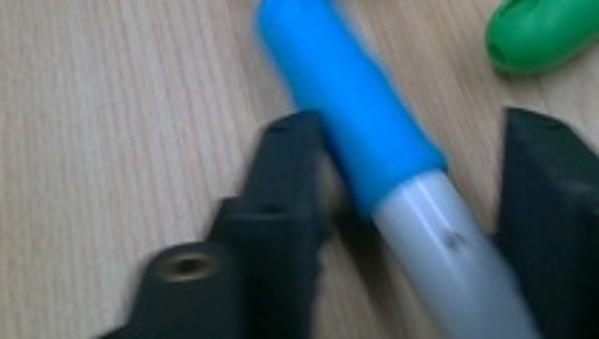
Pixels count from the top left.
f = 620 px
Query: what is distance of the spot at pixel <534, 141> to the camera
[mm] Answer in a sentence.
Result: The camera sees the spot at pixel <534, 141> at a depth of 79 millimetres.
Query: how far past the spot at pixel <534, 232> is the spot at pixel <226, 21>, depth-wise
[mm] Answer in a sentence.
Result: The extra depth of the spot at pixel <226, 21> over the spot at pixel <534, 232> is 54 millimetres.
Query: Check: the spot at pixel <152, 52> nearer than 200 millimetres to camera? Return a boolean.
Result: True
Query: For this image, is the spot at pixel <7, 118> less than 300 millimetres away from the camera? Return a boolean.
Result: True
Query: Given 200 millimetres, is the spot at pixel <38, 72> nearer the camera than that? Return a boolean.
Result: True
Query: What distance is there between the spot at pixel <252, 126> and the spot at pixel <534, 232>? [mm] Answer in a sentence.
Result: The segment joining the spot at pixel <252, 126> and the spot at pixel <534, 232> has a length of 62 millimetres.
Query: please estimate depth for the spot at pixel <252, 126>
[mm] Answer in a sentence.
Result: The camera is separated from the spot at pixel <252, 126> by 122 millimetres.
